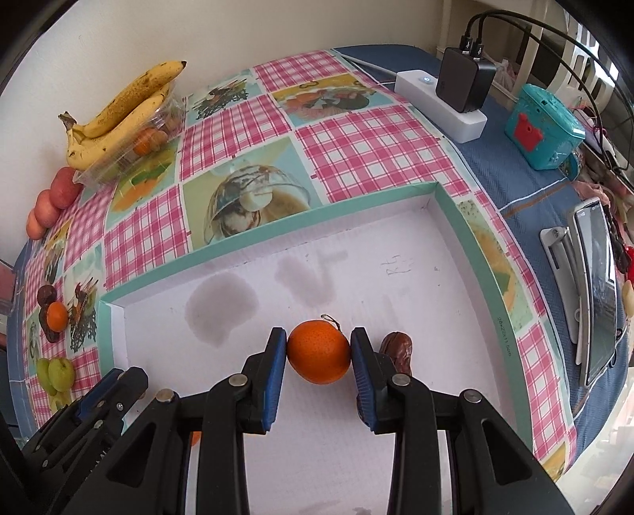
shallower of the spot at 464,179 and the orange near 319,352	orange near 319,352
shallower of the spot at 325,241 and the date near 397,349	date near 397,349
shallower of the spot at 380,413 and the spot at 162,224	spot at 380,413
